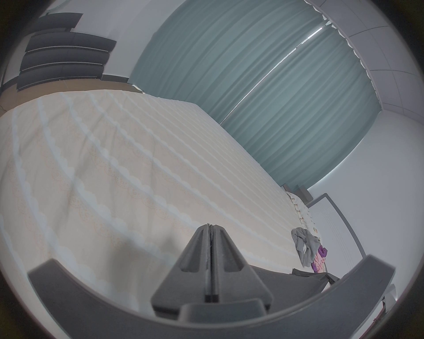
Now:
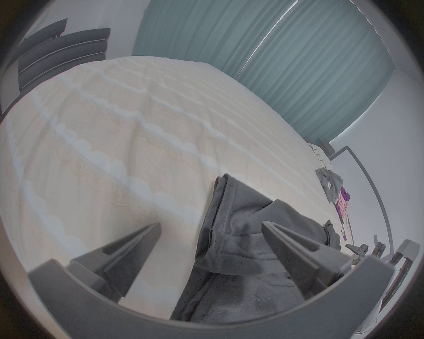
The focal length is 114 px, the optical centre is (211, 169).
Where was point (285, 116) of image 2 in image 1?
[266, 163]
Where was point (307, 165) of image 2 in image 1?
[282, 232]
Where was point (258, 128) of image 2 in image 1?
[226, 207]
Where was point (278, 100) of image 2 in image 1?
[261, 146]
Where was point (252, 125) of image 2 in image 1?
[219, 204]
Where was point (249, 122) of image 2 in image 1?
[215, 202]
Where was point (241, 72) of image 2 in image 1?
[227, 117]
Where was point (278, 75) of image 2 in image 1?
[264, 123]
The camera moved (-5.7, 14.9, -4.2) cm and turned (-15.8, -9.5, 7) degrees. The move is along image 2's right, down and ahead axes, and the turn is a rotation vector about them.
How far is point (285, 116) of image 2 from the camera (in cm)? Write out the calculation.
In image 1: (266, 163)
Lens distortion: too large to triangulate
Depth ≈ 130.9 cm
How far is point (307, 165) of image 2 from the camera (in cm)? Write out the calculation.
In image 1: (282, 232)
Lens distortion: too large to triangulate
Depth ≈ 49.2 cm
